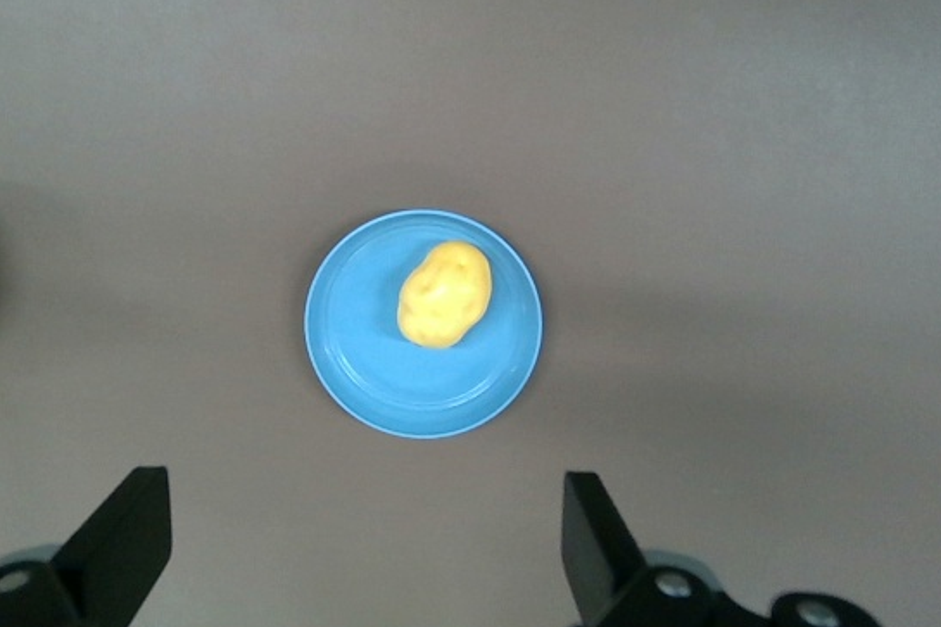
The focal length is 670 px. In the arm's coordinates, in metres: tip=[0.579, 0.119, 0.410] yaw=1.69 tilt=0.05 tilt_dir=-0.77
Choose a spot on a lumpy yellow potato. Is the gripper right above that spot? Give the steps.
Lumpy yellow potato: pixel (444, 294)
Spot straight below the gripper: (417, 241)
Offset right in the picture ≈ 0.022 m
Offset up in the picture ≈ -0.036 m
Picture right, in the arm's axes = (cos(yaw), sin(yaw)) = (cos(1.69), sin(1.69)) = (-0.119, 0.993)
Picture up, in the arm's axes = (-sin(yaw), cos(yaw)) = (-0.993, -0.119)
Move = offset right × picture right + offset up × picture up = 0.022 × (-0.119, 0.993) + (-0.036) × (-0.993, -0.119) = (0.033, 0.026) m
New position = tip + move = (0.579, 0.119) + (0.033, 0.026) = (0.612, 0.145) m
Distance to move = √(0.033² + 0.026²) = 0.042 m
Lined up (within 0.02 m)? 0.042 ≥ 0.02, so no
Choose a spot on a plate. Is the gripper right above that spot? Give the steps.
Plate: pixel (406, 389)
Spot straight below the gripper: (417, 241)
Offset right in the picture ≈ -0.011 m
Offset up in the picture ≈ -0.130 m
Picture right, in the arm's axes = (cos(yaw), sin(yaw)) = (cos(1.69), sin(1.69)) = (-0.119, 0.993)
Picture up, in the arm's axes = (-sin(yaw), cos(yaw)) = (-0.993, -0.119)
Move = offset right × picture right + offset up × picture up = -0.011 × (-0.119, 0.993) + (-0.130) × (-0.993, -0.119) = (0.130, 0.005) m
New position = tip + move = (0.579, 0.119) + (0.130, 0.005) = (0.709, 0.124) m
Distance to move = √(0.130² + 0.005²) = 0.130 m
Lined up (within 0.02 m)? 0.130 ≥ 0.02, so no
